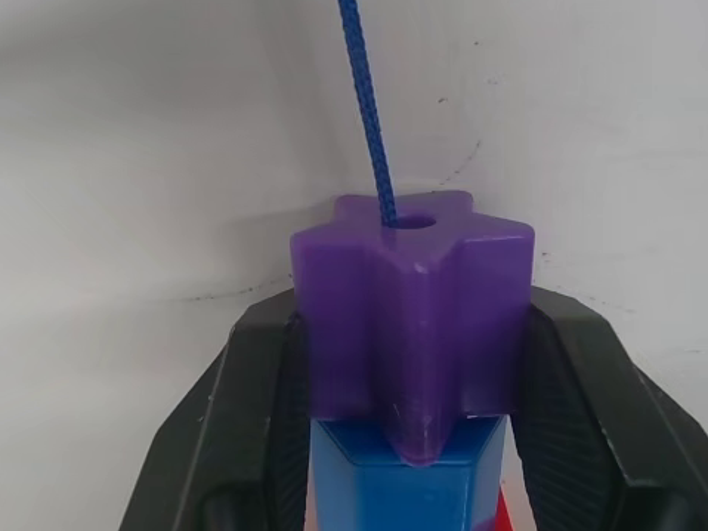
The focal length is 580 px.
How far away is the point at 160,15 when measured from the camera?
86mm

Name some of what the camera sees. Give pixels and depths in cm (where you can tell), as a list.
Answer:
- lace [361, 58]
- blue block [404, 516]: 9.2 cm
- purple block [414, 311]: 7.3 cm

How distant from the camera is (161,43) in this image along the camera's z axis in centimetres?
8.8

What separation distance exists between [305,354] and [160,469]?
26 mm

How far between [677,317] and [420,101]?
61mm

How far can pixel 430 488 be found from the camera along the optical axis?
0.089 m

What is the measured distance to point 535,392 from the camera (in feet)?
0.258

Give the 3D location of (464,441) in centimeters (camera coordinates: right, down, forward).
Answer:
(1.7, 2.7, 8.9)

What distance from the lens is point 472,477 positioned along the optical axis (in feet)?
0.287

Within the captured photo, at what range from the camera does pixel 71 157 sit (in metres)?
0.098

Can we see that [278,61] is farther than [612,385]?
Yes

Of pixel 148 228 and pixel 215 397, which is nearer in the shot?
pixel 215 397

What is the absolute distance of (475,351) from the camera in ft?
0.270

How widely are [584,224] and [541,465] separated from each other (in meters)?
0.042

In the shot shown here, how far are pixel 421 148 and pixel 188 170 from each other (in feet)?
0.129

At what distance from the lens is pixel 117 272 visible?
0.354 ft

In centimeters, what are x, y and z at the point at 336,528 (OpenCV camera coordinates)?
(-0.3, 4.6, 10.2)
